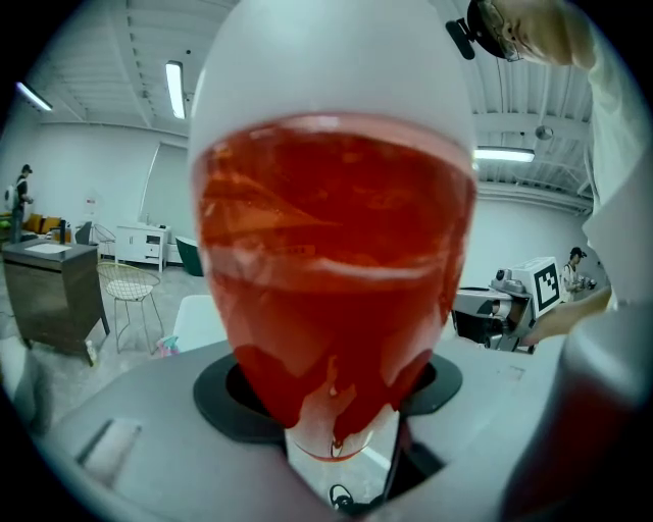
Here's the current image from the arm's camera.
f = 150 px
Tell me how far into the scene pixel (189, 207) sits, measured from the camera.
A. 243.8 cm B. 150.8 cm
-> A. 243.8 cm
